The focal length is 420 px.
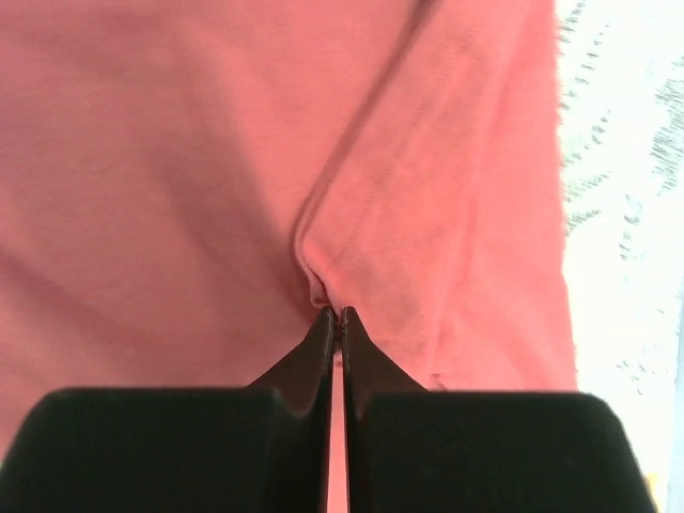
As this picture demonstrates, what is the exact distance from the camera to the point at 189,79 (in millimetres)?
120

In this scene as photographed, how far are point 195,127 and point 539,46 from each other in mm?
143

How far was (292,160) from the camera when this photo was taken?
0.141m

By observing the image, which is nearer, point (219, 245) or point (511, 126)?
point (219, 245)

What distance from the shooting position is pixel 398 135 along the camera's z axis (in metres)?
0.153

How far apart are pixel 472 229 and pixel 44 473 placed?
0.577 feet

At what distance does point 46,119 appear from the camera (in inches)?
4.39

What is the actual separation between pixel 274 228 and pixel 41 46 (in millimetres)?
79

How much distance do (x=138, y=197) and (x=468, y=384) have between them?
0.171 m

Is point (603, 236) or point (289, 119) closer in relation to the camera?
point (289, 119)

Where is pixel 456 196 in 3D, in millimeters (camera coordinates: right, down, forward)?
(47, -27, 172)

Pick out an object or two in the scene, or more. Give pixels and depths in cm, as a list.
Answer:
- pink cloth (321, 273): 15.2 cm

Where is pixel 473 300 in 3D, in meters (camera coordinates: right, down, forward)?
(0.062, 0.019, 0.196)

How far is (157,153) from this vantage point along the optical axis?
0.124m

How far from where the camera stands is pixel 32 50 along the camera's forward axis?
4.16 inches

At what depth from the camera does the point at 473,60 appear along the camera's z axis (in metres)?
0.155

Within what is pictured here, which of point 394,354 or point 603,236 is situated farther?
point 603,236

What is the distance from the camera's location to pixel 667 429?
347 millimetres
